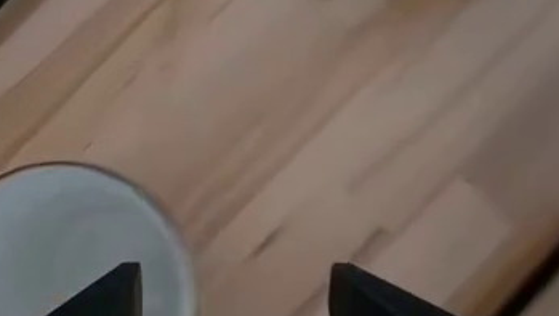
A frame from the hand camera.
Estimate the distance between the camera and the surface at (359, 170). [inches] Return JSON.
Answer: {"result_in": 11.3}
What distance separates the surface at (322, 244) from the surface at (383, 226) in inches? Return JSON.
Answer: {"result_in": 1.3}
how far is the surface at (319, 16) from the surface at (513, 68) in real life
[inches] Return JSON.
Answer: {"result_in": 4.2}
Tell me the distance from the viewpoint to the surface at (513, 68). [inches] Return JSON.
Answer: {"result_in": 11.9}
Depth estimate for the surface at (322, 244), please. [inches] Return JSON.
Answer: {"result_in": 11.1}
Need depth of the surface at (319, 16) from the camera. [inches] Return JSON.
Answer: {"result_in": 11.6}
What is the depth value of the surface at (351, 166) in inches? Return JSON.
Answer: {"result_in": 11.3}
